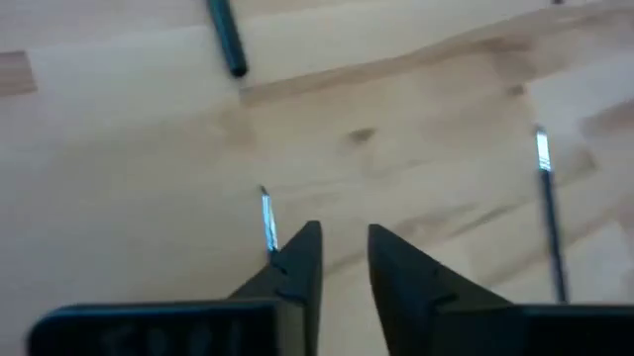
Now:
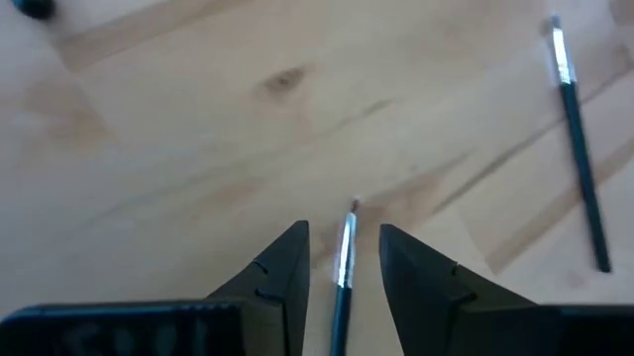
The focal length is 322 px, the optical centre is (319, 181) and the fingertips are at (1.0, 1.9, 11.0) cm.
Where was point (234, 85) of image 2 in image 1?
[330, 132]
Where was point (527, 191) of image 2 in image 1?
[511, 240]
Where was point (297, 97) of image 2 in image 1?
[367, 146]
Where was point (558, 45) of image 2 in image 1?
[540, 144]
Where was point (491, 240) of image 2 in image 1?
[486, 267]
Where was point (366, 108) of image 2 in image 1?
[408, 162]
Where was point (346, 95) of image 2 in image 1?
[397, 151]
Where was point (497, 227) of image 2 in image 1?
[489, 259]
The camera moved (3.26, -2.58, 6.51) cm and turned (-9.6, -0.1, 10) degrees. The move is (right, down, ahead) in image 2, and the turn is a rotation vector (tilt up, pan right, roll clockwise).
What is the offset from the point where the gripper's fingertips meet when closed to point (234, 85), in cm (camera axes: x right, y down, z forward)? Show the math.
Match in image 1: (330, 132)
Lens distortion: small
With the camera's turn undone = (330, 132) rotated by (9.6, 0.1, -10) degrees = (317, 74)
Disparity in x = 317 - 234 = 83 px
Pixels from centre = 317 - 319 = -2 px
Depth = (focal length * move right - pixels from centre * move ahead) / disparity = (322 * 3.26 - (-2) * 6.51) / 83 = (1049.72 - (-13.02)) / 83 = 1062.74 / 83 = 12.8 cm
Right of the camera = (x - centre x) * depth / focal length = (234 - 319) * 12.8 / 322 = -3.4 cm
Down from the camera = (y - centre y) * depth / focal length = (85 - 181) * 12.8 / 322 = -3.8 cm
Offset = (right, down, depth) - fingertips = (-3.4, -3.8, 12.8) - (1.0, 1.9, 11.0) = (-4.4, -5.7, 1.8) cm
Between the fingers? no
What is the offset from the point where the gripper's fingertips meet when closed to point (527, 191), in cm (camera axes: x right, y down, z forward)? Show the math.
Match in image 1: (511, 240)
Lens distortion: small
With the camera's turn undone = (511, 240) rotated by (9.6, 0.1, -10) degrees = (513, 152)
Disparity in y = 152 - 191 = -39 px
Pixels from centre = 152 - 181 = -29 px
Depth = (focal length * move down - pixels from centre * move ahead) / disparity = (322 * (-2.58) - (-29) * 6.51) / (-39) = (-830.76 - (-188.79)) / (-39) = -641.97 / (-39) = 16.5 cm
Right of the camera = (x - centre x) * depth / focal length = (527 - 319) * 16.5 / 322 = 10.7 cm
Down from the camera = (y - centre y) * depth / focal length = (191 - 181) * 16.5 / 322 = 0.5 cm
Offset = (right, down, depth) - fingertips = (10.7, 0.5, 16.5) - (1.0, 1.9, 11.0) = (9.7, -1.4, 5.5) cm
Between the fingers? no
